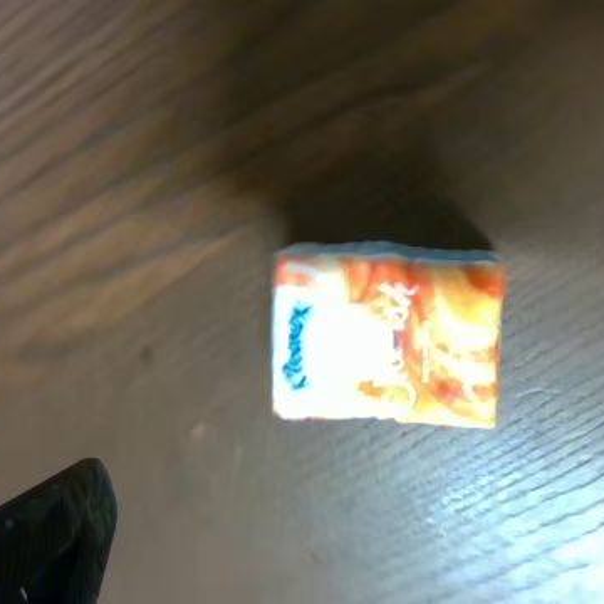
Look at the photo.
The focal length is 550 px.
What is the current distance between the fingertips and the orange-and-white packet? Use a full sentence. The Euclidean distance from the gripper fingertips to the orange-and-white packet is 8 cm.
